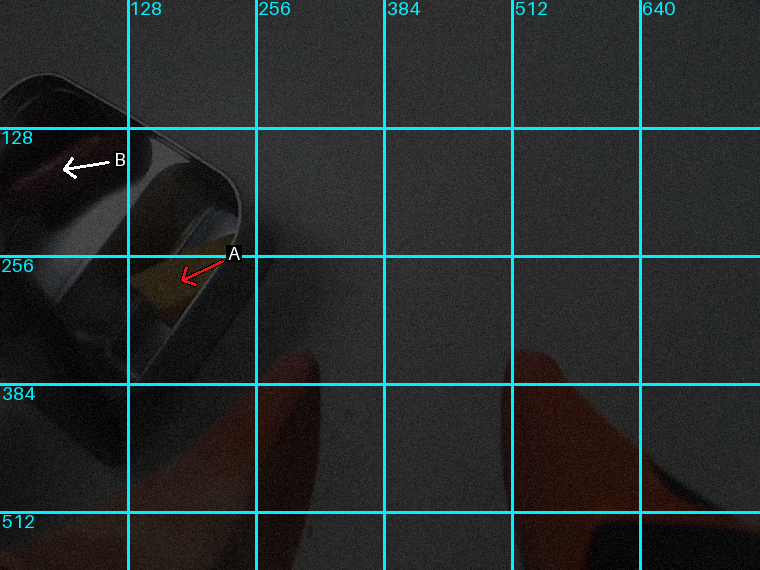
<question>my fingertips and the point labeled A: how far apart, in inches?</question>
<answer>Something like 11.6 inches.</answer>
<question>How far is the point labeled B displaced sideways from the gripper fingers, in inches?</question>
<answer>That's 9.3 inches left.</answer>
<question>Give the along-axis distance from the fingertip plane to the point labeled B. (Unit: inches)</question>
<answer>It's 13.1 inches.</answer>
